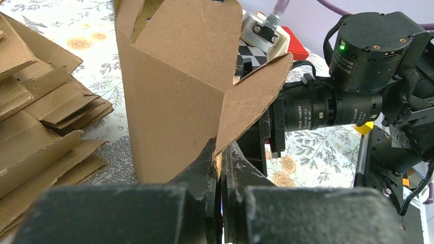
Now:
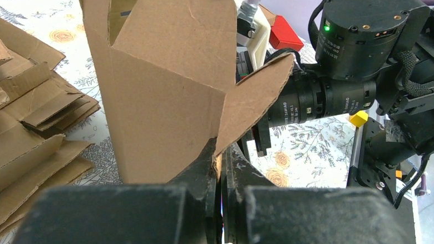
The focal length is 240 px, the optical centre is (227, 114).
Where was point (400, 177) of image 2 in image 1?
[407, 186]
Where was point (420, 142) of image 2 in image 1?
[426, 148]
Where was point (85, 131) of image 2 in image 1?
[98, 132]
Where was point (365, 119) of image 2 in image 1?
[371, 127]
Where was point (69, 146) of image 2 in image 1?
[84, 144]
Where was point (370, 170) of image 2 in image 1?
[377, 177]
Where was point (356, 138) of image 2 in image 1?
[362, 145]
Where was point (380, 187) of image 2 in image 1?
[387, 194]
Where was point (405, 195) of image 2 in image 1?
[412, 203]
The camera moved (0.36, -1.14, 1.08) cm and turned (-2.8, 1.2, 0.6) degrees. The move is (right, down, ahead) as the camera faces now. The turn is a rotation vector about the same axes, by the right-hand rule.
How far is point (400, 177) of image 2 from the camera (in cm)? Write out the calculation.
Same point in image 1: (407, 186)
Lens distortion: small
Corrected for the turn = (407, 186) rotated by (2.8, -1.2, -0.6) degrees = (398, 171)
Parallax in y = 171 - 177 = -6 px, too small to triangulate
Depth by eye ≈ 45.9 cm
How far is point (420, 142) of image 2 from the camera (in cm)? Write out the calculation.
Same point in image 1: (426, 148)
Lens distortion: small
Corrected for the turn = (426, 148) rotated by (2.8, -1.2, -0.6) degrees = (417, 134)
Parallax in y = 134 - 142 = -8 px, too small to triangulate
Depth by eye ≈ 36.4 cm
